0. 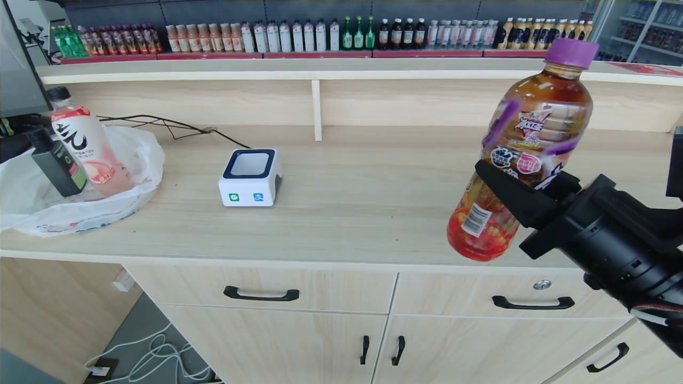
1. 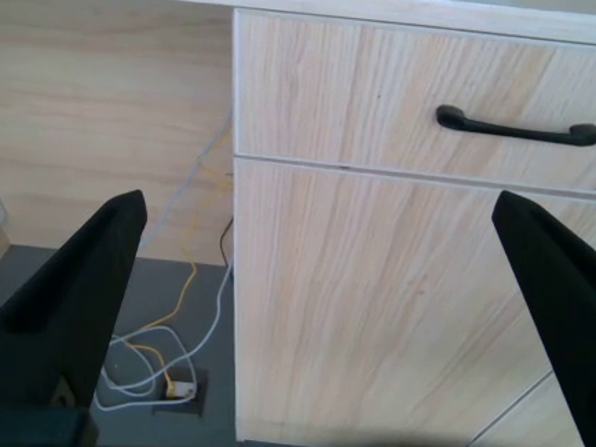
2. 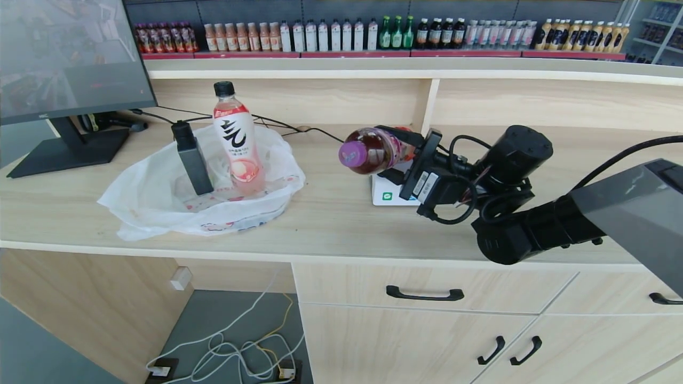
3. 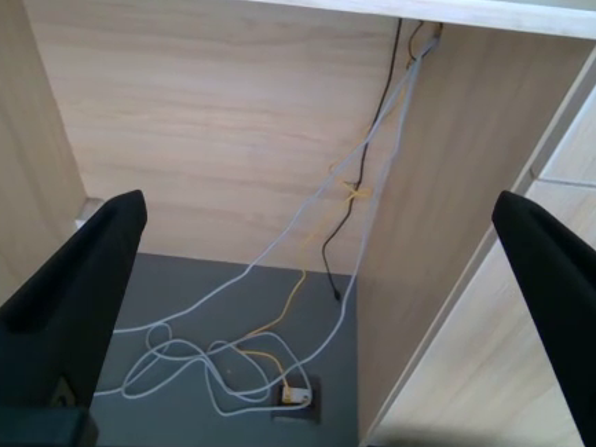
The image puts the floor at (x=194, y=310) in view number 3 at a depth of 1178 millimeters.
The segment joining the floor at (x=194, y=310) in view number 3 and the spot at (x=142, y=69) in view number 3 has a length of 598 millimeters.
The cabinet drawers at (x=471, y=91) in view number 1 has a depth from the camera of 328 millimeters.
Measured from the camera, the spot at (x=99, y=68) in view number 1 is 873 millimeters away.
